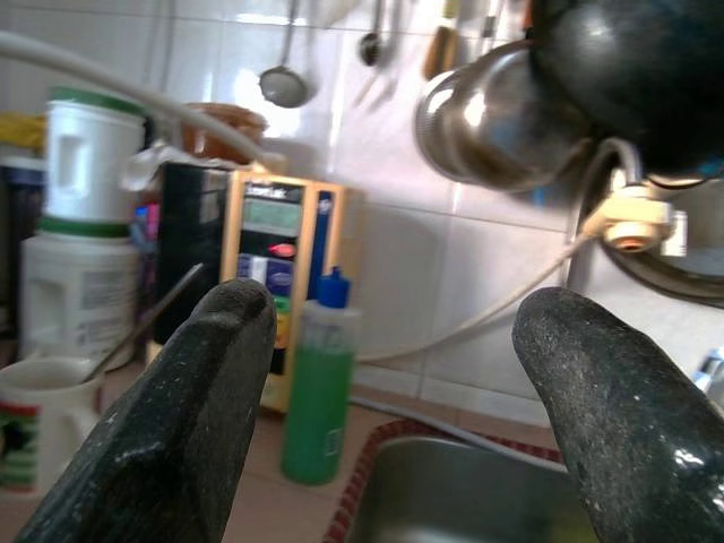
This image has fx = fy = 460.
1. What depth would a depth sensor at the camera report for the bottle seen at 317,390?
424 millimeters
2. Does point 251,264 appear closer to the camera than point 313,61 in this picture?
yes
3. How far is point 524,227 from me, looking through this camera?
614 millimeters
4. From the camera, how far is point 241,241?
507 millimeters
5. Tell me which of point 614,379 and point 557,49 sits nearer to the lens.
point 614,379
